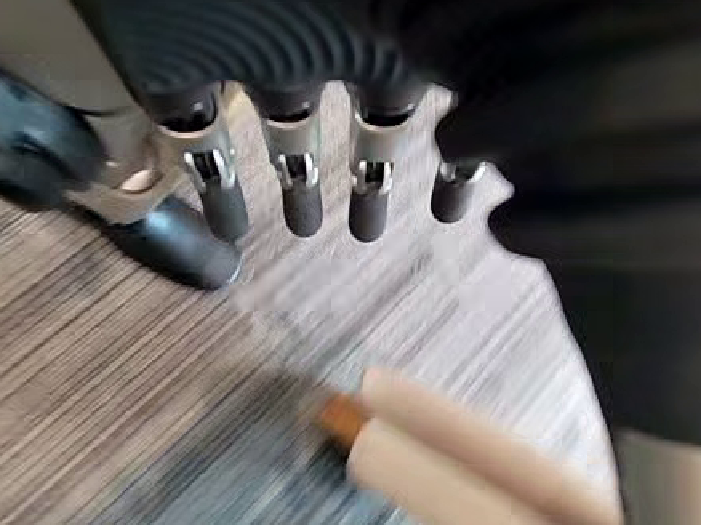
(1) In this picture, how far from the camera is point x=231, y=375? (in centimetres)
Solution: 47.2 cm
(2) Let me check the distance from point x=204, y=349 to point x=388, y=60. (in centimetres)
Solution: 42.5 cm
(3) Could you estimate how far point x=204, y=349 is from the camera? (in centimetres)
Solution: 45.9 cm
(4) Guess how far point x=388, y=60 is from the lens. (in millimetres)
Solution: 79 mm
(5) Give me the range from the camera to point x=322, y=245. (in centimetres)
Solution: 52.9 cm
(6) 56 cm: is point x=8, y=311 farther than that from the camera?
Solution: no
